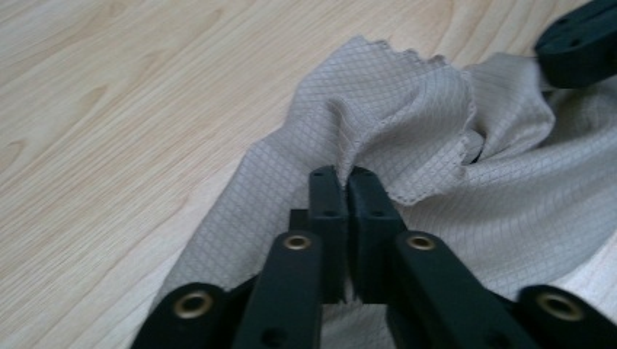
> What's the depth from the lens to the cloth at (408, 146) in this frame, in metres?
Roughly 0.110 metres from the viewpoint.
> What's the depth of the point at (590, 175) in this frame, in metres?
Roughly 0.102 metres from the viewpoint.
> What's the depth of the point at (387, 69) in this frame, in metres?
Roughly 0.144 metres from the viewpoint.
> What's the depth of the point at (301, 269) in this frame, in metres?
Roughly 0.061 metres from the viewpoint.
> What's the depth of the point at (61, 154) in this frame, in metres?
Roughly 0.163 metres from the viewpoint.
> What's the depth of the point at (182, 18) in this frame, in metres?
Roughly 0.199 metres from the viewpoint.
